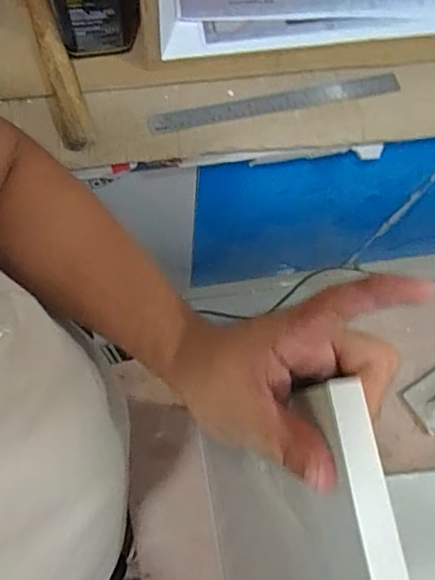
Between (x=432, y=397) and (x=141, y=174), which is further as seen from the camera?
(x=432, y=397)

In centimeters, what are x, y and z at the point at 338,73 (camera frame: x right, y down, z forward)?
(15.9, -28.8, 69.9)

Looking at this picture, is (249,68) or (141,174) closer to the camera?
(249,68)

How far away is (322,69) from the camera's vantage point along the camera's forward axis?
0.695 metres

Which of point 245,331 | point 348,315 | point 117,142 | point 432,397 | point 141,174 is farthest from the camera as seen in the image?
point 432,397

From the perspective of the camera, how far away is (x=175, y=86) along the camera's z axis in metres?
0.681

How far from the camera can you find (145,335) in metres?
0.333

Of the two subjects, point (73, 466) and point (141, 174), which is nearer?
point (73, 466)

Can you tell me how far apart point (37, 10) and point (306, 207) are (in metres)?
0.546

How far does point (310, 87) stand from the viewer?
694 mm

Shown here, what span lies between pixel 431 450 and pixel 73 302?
724 millimetres

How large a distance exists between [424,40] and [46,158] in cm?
55.9

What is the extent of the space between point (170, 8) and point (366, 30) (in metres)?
0.259

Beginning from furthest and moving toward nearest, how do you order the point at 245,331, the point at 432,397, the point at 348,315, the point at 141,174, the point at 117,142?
the point at 432,397 → the point at 141,174 → the point at 117,142 → the point at 245,331 → the point at 348,315

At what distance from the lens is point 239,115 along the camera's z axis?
681mm

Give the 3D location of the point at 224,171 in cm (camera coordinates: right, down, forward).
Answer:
(0.9, -17.3, 76.3)

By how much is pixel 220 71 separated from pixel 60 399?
0.508m

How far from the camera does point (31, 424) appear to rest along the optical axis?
0.962 feet

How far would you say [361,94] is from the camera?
2.300 feet

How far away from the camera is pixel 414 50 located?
0.702 m

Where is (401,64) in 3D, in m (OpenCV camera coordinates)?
(0.241, -0.299, 0.702)

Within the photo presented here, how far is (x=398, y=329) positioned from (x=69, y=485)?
0.752 meters

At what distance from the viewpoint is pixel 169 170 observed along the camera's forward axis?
2.486ft
